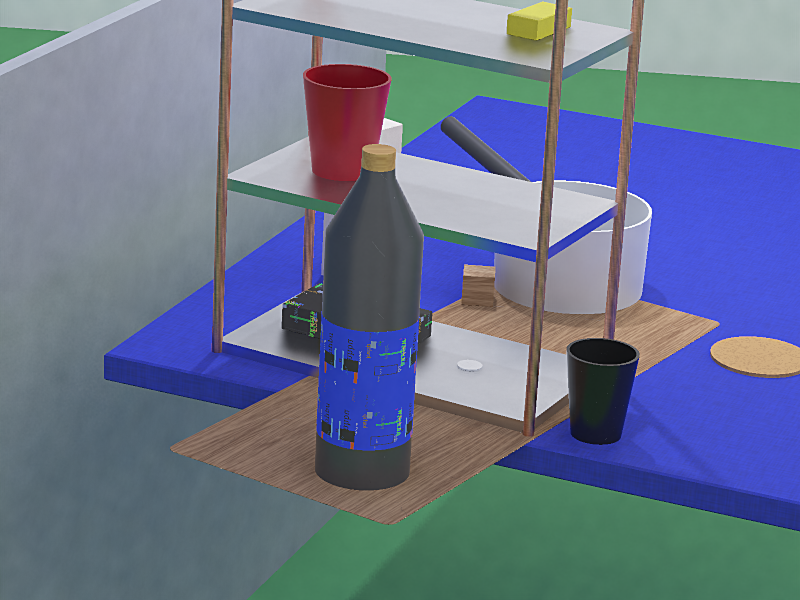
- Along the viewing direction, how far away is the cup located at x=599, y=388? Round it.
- 2.5 m.
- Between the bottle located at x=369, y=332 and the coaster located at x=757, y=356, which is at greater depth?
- The coaster.
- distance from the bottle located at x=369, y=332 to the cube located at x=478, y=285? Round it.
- 0.5 m.
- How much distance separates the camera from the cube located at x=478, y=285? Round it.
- 2.8 m.
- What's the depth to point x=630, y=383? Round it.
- 2.5 m.
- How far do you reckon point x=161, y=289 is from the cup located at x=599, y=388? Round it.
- 0.8 m.
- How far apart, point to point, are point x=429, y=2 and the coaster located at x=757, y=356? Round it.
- 0.5 m.
